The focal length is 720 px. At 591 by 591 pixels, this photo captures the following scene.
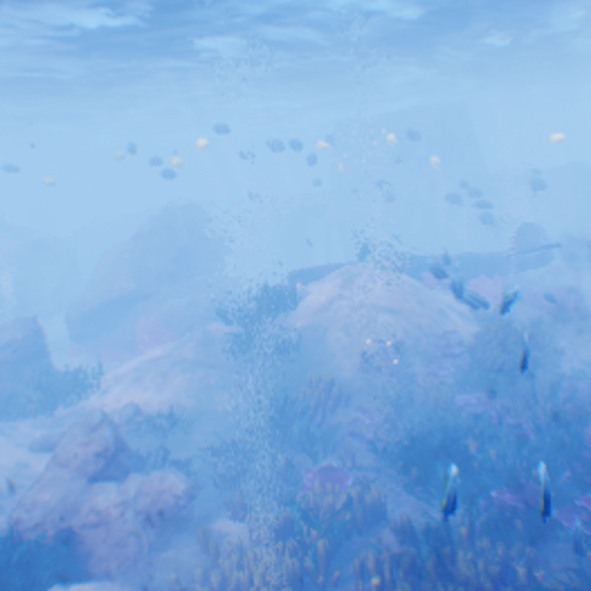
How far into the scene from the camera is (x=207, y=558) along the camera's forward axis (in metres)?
12.4

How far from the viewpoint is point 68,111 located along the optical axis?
155 feet

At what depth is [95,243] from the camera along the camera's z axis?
2048 inches

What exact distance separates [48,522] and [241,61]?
26341 mm

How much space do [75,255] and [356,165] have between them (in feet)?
64.6

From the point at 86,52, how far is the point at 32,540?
22.4 m

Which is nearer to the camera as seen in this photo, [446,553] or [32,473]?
[446,553]

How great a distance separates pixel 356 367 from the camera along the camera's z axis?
20.0m

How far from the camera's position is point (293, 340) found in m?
20.3

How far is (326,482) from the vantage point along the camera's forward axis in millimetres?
13935

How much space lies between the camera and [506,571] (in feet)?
37.6

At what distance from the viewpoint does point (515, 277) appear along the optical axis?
29.7m

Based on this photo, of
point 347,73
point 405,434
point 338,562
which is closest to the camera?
point 338,562

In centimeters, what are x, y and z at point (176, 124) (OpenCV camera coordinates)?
(-1058, -1509, 6158)

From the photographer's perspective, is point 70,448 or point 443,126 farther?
point 443,126

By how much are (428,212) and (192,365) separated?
1103 inches

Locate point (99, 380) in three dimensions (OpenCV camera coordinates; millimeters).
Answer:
(-5864, 2474, 21294)

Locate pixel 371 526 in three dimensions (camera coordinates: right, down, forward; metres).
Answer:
(1.36, 4.23, 13.74)

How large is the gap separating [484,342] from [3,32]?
19686 mm

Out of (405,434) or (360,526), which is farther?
(405,434)

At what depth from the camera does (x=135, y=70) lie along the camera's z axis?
113ft

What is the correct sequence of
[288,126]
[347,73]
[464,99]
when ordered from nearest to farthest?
[347,73]
[464,99]
[288,126]

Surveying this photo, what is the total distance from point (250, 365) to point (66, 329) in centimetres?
1878
